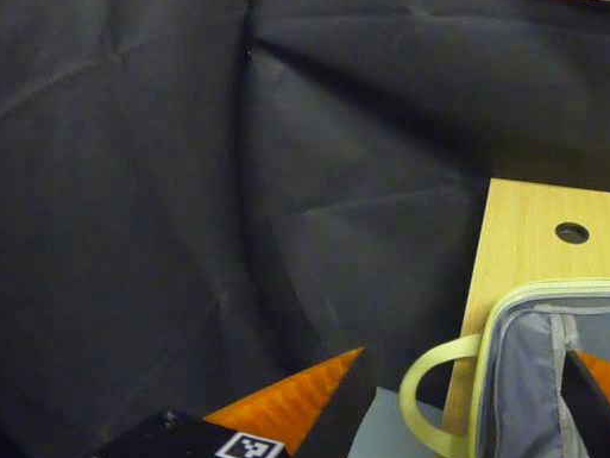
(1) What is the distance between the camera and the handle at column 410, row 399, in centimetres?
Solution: 31.6 centimetres
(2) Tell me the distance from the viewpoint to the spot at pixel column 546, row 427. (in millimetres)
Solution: 242 millimetres
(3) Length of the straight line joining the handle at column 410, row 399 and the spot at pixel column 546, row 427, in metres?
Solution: 0.127 metres
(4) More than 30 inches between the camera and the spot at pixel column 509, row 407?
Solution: no
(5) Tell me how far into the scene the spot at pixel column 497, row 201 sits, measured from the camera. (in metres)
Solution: 0.588 metres
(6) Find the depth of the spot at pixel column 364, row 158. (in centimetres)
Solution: 63.7 centimetres
